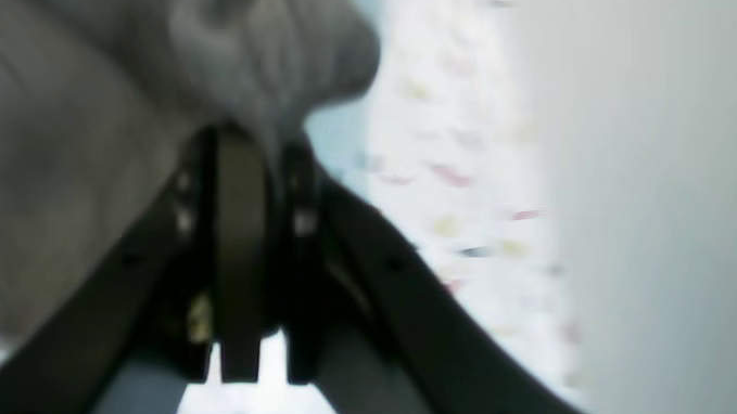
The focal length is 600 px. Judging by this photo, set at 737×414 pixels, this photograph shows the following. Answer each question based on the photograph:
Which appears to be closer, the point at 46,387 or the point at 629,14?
the point at 46,387

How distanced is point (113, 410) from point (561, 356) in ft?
1.020

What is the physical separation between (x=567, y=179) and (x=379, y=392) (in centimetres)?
28.6

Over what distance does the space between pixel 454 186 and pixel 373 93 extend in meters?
0.065

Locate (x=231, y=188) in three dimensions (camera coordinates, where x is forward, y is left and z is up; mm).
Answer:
(92, 22, 3)

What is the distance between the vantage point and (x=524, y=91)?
0.336 metres

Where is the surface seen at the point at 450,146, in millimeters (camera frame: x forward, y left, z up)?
(328, -41, 32)

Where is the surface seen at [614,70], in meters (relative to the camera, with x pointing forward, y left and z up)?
(0.346, -0.128, 0.073)

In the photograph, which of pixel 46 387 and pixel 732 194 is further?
pixel 732 194

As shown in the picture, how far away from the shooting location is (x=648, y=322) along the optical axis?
0.349 m

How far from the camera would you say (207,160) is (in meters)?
0.099

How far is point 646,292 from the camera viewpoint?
34.9 cm

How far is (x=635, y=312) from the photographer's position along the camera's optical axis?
0.348 m

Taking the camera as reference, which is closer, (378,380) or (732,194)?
(378,380)

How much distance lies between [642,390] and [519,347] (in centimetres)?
7.1

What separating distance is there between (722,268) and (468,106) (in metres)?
0.163

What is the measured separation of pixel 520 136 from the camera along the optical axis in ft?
1.100

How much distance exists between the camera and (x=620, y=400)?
34.6 centimetres

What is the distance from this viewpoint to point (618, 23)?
1.137 ft

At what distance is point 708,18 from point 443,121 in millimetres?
153

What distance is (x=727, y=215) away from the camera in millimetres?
358
